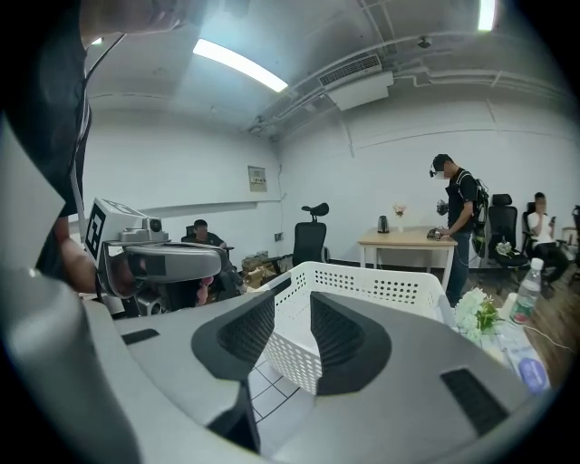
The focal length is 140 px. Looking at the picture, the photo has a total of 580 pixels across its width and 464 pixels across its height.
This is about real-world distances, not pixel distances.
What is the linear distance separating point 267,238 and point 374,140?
9.778 ft

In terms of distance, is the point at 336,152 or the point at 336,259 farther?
the point at 336,259

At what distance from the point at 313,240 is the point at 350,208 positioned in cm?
142.8

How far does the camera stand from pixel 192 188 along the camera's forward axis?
1.957 meters

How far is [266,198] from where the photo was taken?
10.391 feet

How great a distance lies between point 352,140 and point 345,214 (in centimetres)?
138.3

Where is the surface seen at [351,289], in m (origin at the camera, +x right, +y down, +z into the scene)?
(0.167, 0.170, 0.354)

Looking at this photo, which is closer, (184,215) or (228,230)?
(184,215)

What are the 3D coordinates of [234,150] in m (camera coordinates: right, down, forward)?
(-1.188, -1.620, 2.484)

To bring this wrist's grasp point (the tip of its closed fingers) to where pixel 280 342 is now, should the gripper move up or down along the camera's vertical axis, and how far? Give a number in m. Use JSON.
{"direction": "down", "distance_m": 0.128}

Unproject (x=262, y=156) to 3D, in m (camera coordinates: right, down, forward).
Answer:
(-0.709, -1.752, 3.022)

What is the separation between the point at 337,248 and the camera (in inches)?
106.39

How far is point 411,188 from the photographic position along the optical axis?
166.5 cm

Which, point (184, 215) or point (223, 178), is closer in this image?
point (184, 215)

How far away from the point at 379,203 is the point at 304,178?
162.8 centimetres

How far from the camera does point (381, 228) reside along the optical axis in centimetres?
162.6

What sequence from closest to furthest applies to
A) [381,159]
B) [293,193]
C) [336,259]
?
[381,159] < [336,259] < [293,193]

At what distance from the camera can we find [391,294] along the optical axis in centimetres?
28.3

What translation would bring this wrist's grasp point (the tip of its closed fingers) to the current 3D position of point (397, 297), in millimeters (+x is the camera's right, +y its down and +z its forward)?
(269, 117, 166)

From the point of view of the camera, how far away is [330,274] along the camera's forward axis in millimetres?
389

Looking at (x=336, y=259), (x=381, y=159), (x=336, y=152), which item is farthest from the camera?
(x=336, y=259)

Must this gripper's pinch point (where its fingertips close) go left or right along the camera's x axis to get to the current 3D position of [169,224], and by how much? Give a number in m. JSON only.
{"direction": "left", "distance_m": 1.937}

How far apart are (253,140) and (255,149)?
0.761 feet

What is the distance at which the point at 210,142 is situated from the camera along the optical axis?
2107mm

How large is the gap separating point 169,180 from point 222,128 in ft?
4.930

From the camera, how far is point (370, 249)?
2.270 meters

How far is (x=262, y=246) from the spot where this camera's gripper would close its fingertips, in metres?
3.147
